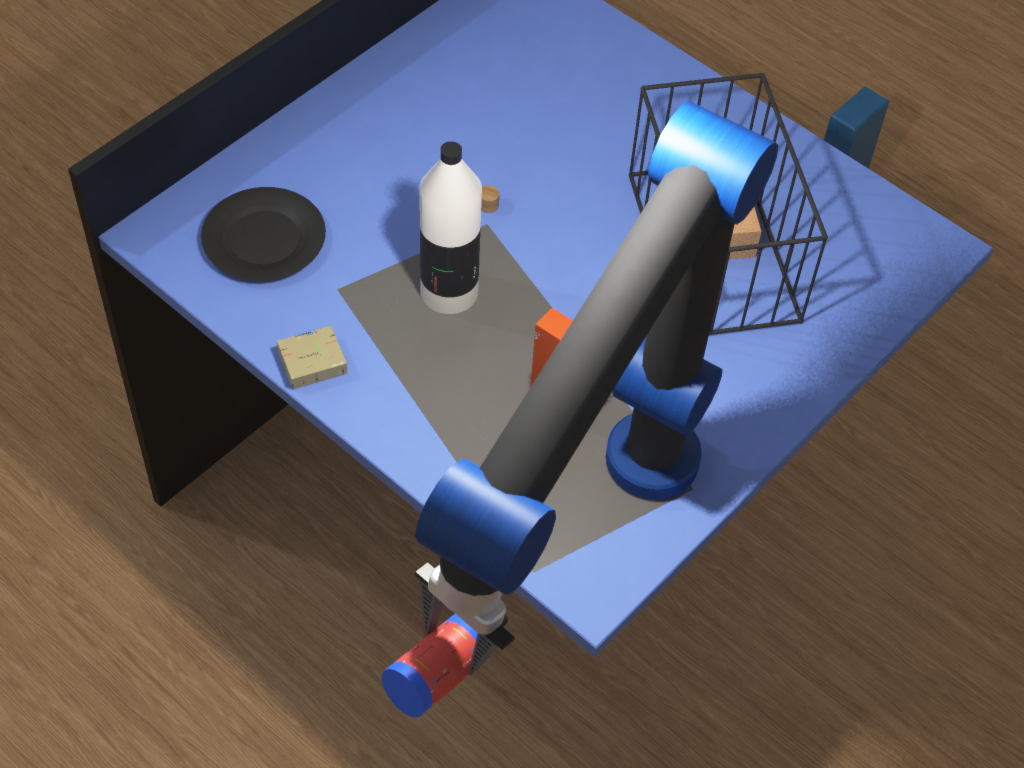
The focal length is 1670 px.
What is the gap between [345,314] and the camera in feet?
8.226

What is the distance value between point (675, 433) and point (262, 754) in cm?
110.8

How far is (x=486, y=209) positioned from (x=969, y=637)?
1.264 m

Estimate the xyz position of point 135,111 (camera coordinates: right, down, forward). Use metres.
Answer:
(-0.862, -0.624, 3.819)

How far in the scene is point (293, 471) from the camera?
3272mm

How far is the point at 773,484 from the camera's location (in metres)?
3.297

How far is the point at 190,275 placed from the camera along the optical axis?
253.9 centimetres

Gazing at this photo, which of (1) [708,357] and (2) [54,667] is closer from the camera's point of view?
(1) [708,357]

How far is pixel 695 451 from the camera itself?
7.695 feet

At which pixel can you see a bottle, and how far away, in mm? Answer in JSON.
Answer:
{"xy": [431, 667], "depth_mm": 1861}

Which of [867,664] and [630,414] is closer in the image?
[630,414]

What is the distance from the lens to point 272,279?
2.523 m

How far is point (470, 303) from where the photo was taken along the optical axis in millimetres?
2517

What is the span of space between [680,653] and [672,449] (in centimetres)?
88.9

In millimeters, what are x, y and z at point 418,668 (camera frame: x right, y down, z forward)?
(-104, 316, 1855)

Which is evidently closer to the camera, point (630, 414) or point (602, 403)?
point (602, 403)

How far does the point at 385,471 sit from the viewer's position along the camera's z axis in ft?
7.703

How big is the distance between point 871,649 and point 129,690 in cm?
135.7
